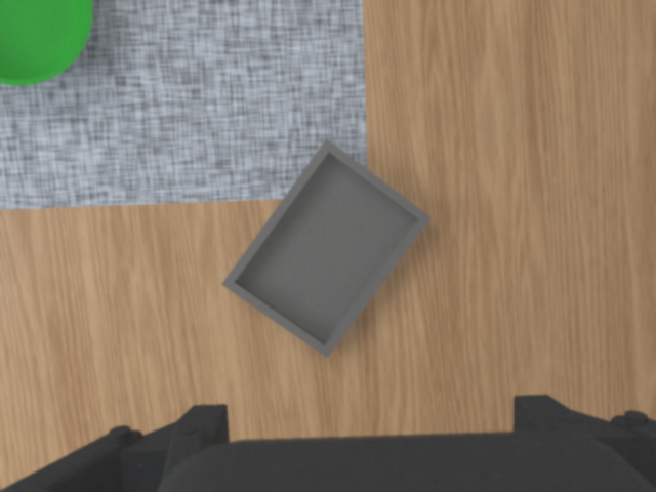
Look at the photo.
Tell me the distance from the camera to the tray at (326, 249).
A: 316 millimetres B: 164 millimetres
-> A
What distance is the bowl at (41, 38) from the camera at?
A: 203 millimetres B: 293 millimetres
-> B
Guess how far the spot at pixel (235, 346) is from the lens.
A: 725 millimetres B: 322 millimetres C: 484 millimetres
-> B
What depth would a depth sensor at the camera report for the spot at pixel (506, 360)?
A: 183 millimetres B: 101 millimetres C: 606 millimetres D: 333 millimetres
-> D
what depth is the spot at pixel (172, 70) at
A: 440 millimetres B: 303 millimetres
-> B
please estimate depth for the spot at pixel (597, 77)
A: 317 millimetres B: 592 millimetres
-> A
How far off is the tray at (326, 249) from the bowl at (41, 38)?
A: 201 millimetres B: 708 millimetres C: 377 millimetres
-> A
